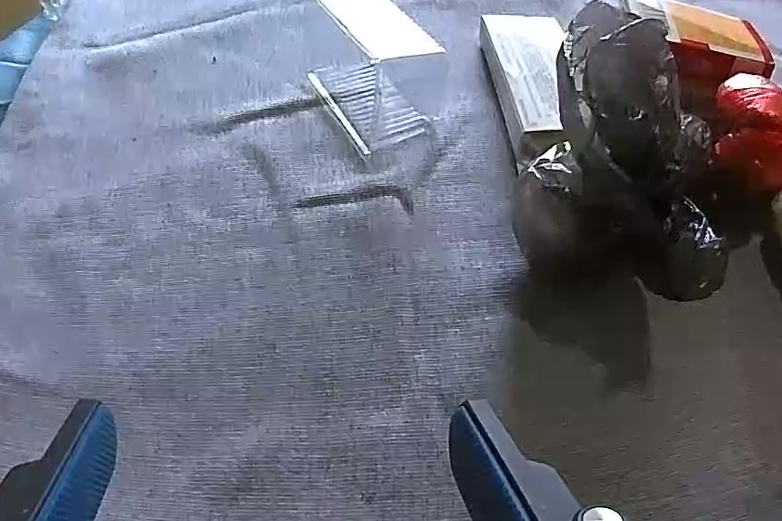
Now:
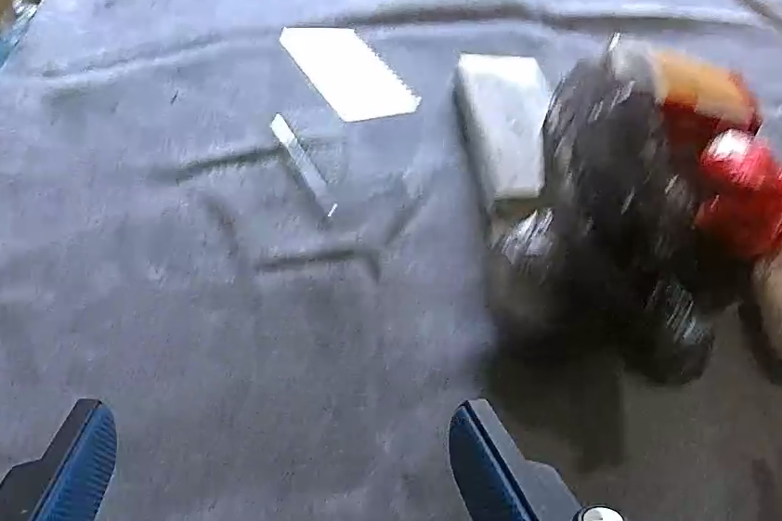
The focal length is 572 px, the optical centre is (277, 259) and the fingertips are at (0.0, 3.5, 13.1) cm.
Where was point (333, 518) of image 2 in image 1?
[373, 435]
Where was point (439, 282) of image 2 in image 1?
[470, 216]
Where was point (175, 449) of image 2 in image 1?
[216, 376]
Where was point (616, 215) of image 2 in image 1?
[630, 135]
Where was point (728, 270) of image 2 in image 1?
[746, 201]
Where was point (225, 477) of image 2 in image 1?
[266, 399]
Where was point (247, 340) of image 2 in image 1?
[287, 273]
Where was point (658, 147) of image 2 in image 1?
[670, 81]
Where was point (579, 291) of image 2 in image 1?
[600, 212]
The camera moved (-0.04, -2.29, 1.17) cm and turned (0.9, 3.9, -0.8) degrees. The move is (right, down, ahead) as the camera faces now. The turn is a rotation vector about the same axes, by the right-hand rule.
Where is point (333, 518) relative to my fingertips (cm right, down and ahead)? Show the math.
Same point in image 1: (373, 435)
Lens distortion: too large to triangulate
Estimated depth ≈ 17.6 cm
Right of the camera ≈ 1.9 cm
Down from the camera ≈ 8.6 cm
Offset = (right, down, depth) - fingertips = (1.9, 8.6, 17.6) - (0.0, 3.5, 13.1) = (1.9, 5.1, 4.5) cm
Between the fingers? no
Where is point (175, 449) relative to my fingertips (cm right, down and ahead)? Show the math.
Same point in image 1: (216, 376)
Lens distortion: too large to triangulate
Estimated depth ≈ 19.8 cm
Right of the camera ≈ -3.7 cm
Down from the camera ≈ 6.9 cm
Offset = (right, down, depth) - fingertips = (-3.7, 6.9, 19.8) - (0.0, 3.5, 13.1) = (-3.7, 3.4, 6.7) cm
Between the fingers? no
